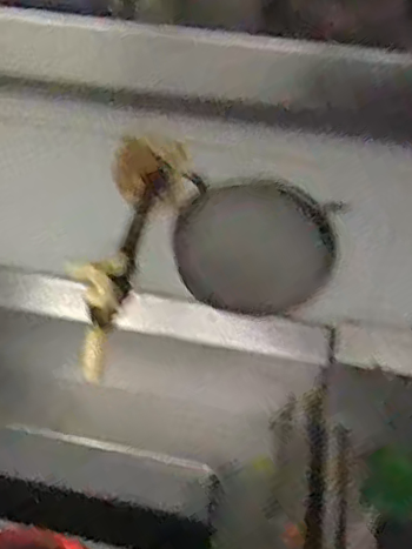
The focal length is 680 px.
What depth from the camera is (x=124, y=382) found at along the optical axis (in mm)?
870

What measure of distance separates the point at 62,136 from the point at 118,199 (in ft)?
0.31

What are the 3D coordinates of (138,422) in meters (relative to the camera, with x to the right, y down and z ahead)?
(-0.088, 0.194, 0.875)

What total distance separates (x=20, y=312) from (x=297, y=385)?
370mm

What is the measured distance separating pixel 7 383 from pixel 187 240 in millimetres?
312

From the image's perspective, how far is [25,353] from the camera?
2.903 ft

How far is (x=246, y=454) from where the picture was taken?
0.87 meters

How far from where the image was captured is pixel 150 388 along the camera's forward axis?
0.88m

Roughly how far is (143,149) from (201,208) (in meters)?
0.10

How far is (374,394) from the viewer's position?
873 mm

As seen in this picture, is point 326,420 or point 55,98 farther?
point 326,420

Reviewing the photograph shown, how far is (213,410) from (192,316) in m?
0.13

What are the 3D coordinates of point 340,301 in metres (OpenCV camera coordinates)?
(0.165, 0.033, 0.833)

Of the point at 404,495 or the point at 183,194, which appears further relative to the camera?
the point at 404,495

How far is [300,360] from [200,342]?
12.9cm

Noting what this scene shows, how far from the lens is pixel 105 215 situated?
0.82m

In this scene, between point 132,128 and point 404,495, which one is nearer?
point 132,128

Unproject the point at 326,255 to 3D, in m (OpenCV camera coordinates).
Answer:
(0.140, -0.022, 0.793)

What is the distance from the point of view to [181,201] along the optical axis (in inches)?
31.20

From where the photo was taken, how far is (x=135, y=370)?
0.87 meters

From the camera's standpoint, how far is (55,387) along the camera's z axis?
884 millimetres
